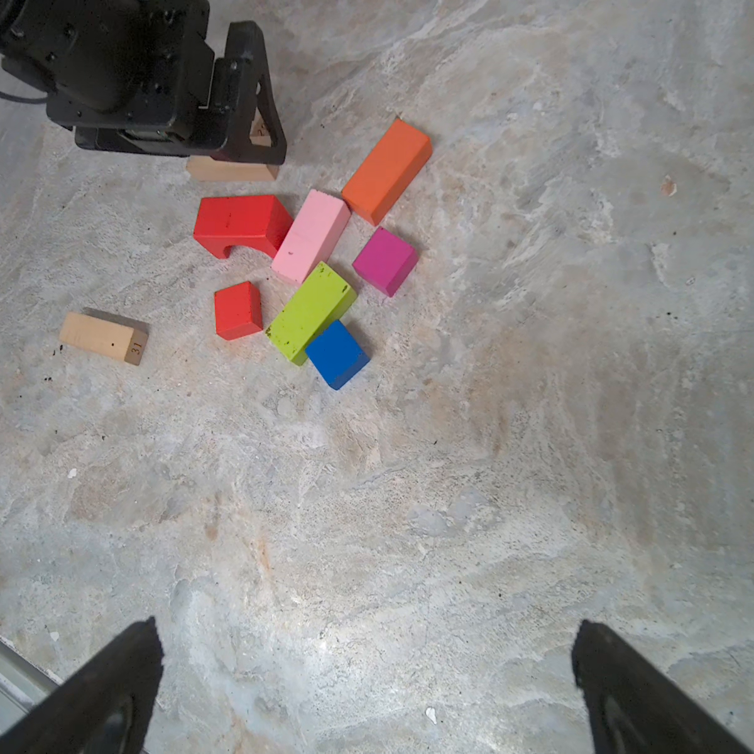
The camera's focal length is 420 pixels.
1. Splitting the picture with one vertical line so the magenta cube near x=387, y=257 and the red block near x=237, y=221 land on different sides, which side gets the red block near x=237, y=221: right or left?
left
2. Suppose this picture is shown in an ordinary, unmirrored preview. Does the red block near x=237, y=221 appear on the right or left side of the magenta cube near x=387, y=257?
left
